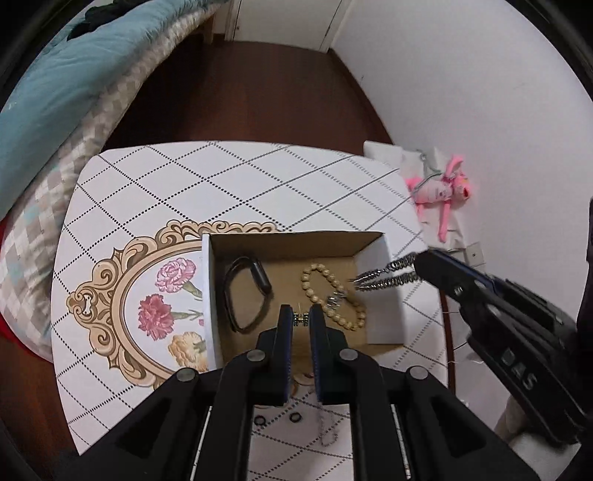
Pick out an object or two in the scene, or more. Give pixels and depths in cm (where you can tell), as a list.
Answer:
- open cardboard box (381, 314): 22.9 cm
- black band (243, 292)
- small earring (301, 317)

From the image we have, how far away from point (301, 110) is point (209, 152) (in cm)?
98.1

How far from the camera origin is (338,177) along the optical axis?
0.33m

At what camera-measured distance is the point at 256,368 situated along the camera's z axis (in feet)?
0.24

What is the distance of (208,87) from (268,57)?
64.8cm

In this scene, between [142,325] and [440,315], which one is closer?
[142,325]

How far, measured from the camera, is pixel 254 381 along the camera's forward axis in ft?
0.23

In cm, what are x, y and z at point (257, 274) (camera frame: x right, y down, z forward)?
(-3.9, 2.2, 21.2)

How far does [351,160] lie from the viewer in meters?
0.35

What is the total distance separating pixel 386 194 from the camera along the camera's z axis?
0.34m

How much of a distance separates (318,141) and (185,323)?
3.280 ft

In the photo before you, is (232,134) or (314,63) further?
(314,63)

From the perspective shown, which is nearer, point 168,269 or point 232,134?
point 168,269

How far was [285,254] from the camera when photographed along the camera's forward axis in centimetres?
24.0

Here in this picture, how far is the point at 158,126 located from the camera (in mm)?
770

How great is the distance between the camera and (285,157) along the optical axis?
312mm

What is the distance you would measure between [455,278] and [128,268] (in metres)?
0.30

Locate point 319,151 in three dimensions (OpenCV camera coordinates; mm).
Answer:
(33, -158, 335)
